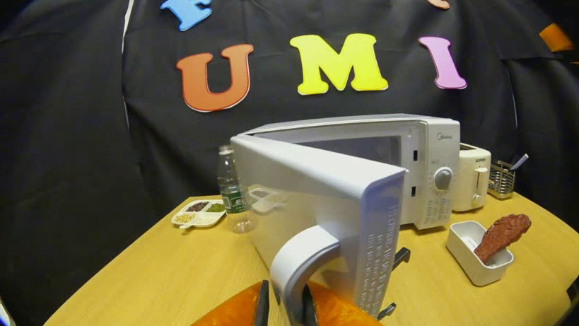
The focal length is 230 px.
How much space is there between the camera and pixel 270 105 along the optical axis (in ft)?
2.515

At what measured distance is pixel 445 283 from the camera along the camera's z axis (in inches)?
9.02

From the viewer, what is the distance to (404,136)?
35.0cm

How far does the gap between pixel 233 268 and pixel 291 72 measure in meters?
0.711

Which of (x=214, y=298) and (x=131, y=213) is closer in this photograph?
(x=214, y=298)

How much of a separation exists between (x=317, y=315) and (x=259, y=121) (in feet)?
2.416

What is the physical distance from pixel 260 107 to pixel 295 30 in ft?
1.233

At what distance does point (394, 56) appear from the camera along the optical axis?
724mm

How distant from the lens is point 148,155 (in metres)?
0.771

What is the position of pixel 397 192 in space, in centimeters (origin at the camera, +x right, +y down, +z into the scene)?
(5.6, 1.6, 10.6)

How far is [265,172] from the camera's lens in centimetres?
21.7

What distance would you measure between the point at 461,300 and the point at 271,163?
328 mm

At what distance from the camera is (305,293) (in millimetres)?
112

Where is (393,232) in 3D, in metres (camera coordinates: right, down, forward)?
(0.058, 0.043, 0.111)

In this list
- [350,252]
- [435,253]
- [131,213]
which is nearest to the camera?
[350,252]

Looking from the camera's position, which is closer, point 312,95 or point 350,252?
point 350,252

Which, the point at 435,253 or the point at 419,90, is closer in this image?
the point at 435,253

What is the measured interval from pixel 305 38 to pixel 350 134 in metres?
0.607

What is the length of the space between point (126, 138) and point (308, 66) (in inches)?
29.13

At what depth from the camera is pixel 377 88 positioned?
749mm

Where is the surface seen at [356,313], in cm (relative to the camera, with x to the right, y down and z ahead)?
(3.5, 8.6, 8.7)

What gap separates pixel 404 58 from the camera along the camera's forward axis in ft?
2.360

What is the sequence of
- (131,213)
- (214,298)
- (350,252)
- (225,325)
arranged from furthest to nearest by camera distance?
(131,213) → (214,298) → (350,252) → (225,325)
